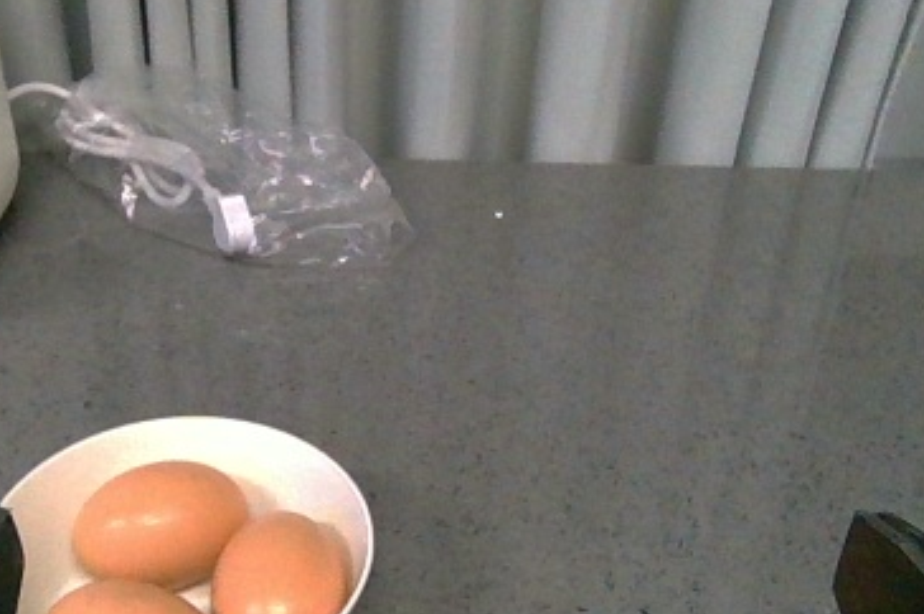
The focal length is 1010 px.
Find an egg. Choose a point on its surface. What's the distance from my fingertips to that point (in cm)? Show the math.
Where the fingertips would meet: at (408, 538), depth ≈ 10.0 cm
Egg: at (161, 521), depth ≈ 32.3 cm
Ahead = object depth - fingertip depth = 32.3 - 10.0 = 22.3 cm
Right of the fingertips ≈ -6.2 cm
Down from the fingertips ≈ 4.5 cm
Distance = √(ahead² + right² + down²) = √(22.3² + (-6.2)² + 4.5²) = 23.6 cm
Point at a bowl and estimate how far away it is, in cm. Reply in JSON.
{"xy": [280, 470], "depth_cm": 35.0}
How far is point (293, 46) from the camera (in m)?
0.66
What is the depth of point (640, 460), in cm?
41.2
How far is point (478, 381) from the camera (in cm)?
46.1
